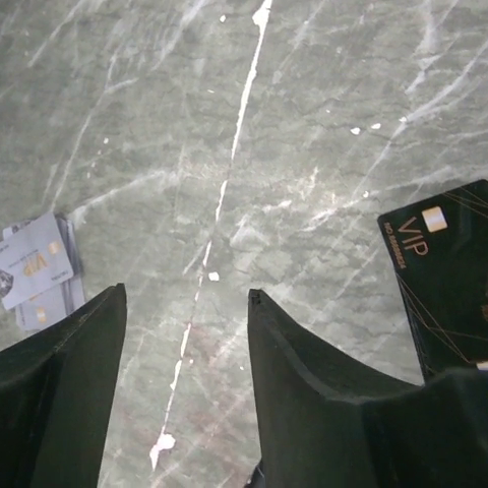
[request] Nearest to the fingers out of the thin credit card seen at (470,300) and the pale VIP credit card seen at (29,259)?
[reply] the thin credit card
